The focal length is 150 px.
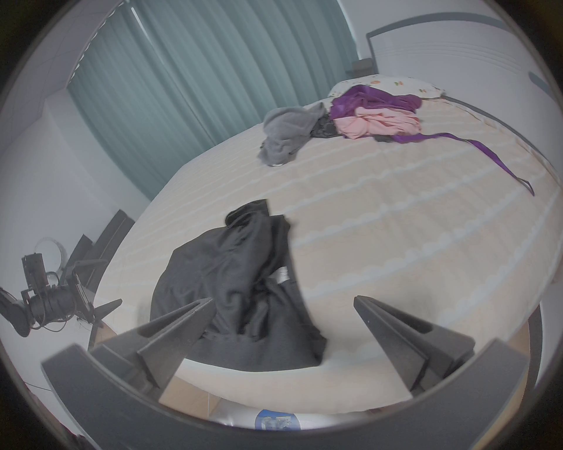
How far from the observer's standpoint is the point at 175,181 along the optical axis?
961mm

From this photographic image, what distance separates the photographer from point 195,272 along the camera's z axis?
23.8 centimetres

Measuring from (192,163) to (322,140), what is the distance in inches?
46.16

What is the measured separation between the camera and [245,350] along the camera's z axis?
0.137 m

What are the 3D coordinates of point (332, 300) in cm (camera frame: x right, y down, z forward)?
(5.6, 8.1, 15.0)

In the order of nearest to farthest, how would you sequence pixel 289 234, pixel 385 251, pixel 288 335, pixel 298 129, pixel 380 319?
pixel 380 319, pixel 288 335, pixel 385 251, pixel 289 234, pixel 298 129

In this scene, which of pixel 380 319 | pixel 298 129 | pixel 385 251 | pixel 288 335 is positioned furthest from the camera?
pixel 298 129

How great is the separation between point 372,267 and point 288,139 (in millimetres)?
390

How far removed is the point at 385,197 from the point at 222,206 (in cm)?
35.9

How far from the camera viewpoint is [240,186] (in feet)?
1.352

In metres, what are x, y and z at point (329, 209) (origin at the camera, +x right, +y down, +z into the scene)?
(0.077, -0.024, 0.234)

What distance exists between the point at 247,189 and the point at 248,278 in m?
0.264

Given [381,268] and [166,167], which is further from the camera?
[166,167]

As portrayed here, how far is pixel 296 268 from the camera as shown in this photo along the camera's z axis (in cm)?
19.3

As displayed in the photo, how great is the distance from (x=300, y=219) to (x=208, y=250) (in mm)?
173

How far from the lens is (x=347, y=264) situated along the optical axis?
169 mm

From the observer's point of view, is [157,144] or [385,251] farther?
[157,144]

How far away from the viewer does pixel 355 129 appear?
34.2 centimetres

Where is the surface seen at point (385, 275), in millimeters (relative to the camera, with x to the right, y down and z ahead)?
(113, 55, 142)

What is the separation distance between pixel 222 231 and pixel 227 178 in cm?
28.4

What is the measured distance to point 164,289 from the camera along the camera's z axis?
242 millimetres

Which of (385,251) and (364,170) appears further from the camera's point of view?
(364,170)

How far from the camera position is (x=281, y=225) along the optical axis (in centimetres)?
23.1
